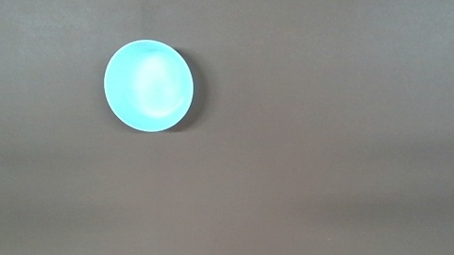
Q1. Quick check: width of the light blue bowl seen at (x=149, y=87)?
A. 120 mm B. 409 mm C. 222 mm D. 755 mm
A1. A

